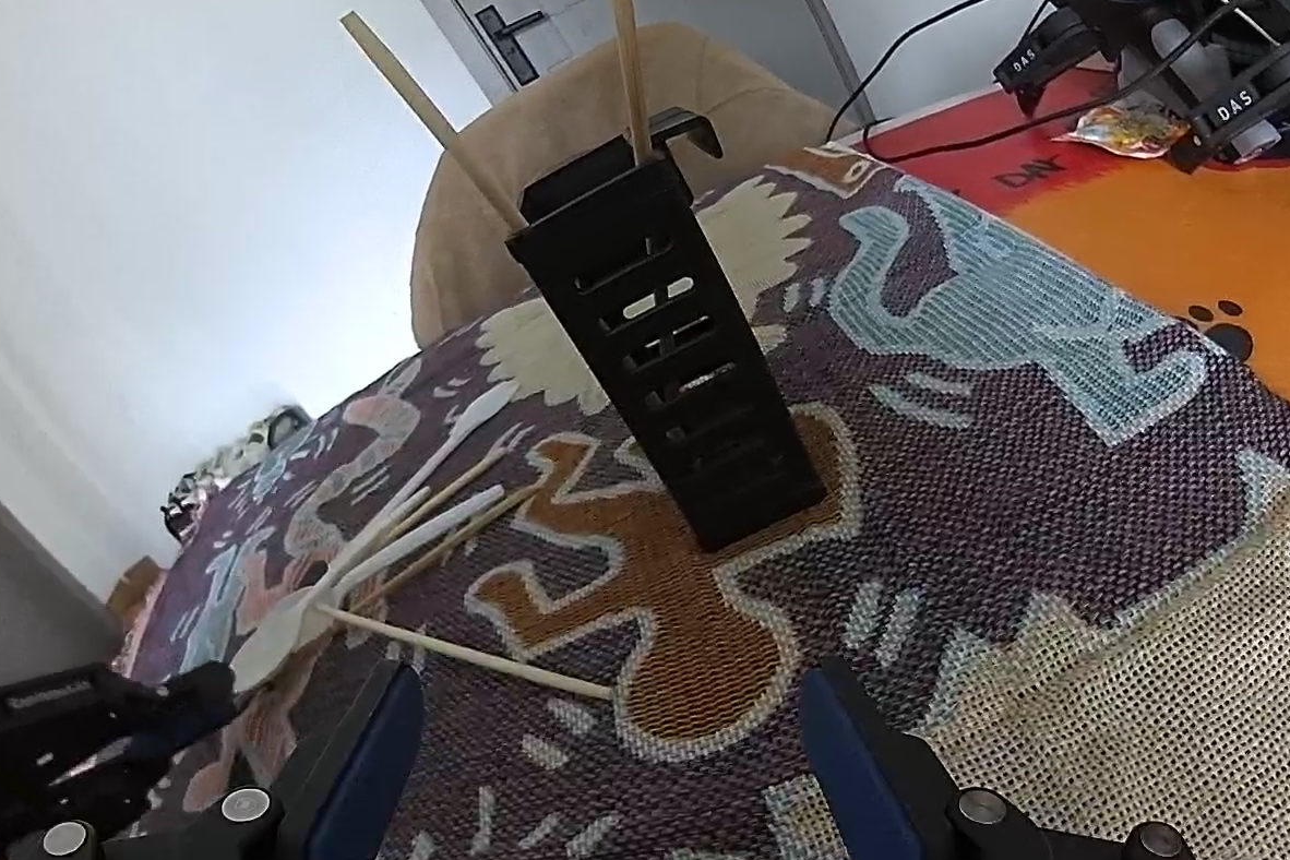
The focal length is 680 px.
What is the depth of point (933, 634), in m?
0.155
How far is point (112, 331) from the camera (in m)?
1.717
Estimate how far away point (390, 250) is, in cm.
168.3
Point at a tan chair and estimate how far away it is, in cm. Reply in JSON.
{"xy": [583, 108], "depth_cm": 65.8}
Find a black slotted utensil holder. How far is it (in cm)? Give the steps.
Position in the image: (683, 369)
Opposite edges: (598, 380), (741, 308)
Apparent size = sqrt((741 - 598)^2 + (380 - 308)^2) = 160 px
Physical size: about 4.4 cm
Distance from the camera = focal length * physical size / apparent size = 680 * 4.4 / 160 = 18.7 cm
